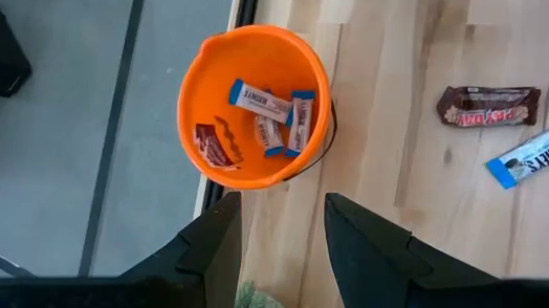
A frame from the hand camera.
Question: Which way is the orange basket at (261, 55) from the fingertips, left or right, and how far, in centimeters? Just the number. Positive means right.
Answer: -0.2

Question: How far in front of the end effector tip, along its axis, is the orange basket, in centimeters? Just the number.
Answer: 30.5

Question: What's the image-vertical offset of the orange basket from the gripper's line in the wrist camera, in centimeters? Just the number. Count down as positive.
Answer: -2.3

